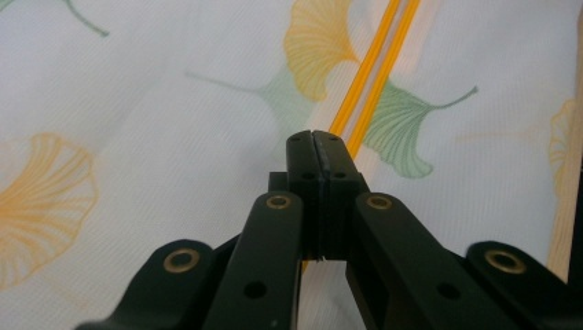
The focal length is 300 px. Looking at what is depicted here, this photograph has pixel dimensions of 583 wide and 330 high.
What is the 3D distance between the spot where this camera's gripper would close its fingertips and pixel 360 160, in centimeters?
2.1

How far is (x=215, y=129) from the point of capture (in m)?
0.120

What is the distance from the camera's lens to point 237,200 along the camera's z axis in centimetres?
11.1

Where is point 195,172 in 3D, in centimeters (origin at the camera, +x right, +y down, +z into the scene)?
(-3.6, 0.3, 11.3)

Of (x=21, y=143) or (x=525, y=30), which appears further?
(x=525, y=30)

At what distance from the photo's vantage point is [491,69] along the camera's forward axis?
14.7 centimetres

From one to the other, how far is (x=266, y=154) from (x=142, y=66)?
0.215ft

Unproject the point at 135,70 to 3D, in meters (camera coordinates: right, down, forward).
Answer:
(-0.066, -0.040, 0.125)

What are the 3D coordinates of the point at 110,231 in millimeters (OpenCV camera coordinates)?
(-63, 23, 103)

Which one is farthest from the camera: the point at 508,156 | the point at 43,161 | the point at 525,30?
the point at 525,30

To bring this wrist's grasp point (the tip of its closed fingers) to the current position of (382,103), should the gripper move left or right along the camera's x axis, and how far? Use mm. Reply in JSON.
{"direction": "right", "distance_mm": 31}

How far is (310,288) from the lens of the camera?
10.3cm

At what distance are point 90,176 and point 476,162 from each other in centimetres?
15.4

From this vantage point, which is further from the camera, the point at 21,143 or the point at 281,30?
the point at 281,30

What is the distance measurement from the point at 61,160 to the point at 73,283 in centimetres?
4.4

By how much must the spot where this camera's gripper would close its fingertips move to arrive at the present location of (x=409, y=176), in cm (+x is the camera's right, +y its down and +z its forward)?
(3.8, 0.3, 1.1)

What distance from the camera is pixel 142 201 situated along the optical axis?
0.352 feet

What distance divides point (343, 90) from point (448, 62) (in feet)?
0.189

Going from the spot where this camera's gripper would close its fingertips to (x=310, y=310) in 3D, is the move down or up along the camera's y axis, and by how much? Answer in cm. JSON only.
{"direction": "down", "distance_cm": 4.7}

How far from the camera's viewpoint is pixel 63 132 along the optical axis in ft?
0.368

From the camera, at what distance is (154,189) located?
0.109 m

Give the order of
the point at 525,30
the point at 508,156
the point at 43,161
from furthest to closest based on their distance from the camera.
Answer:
the point at 525,30, the point at 508,156, the point at 43,161

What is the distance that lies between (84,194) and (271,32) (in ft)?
0.335

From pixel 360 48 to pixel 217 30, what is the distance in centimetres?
6.7

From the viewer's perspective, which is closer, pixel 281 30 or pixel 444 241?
pixel 444 241

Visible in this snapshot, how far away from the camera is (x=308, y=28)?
14.1cm

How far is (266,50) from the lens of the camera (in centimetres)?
13.5
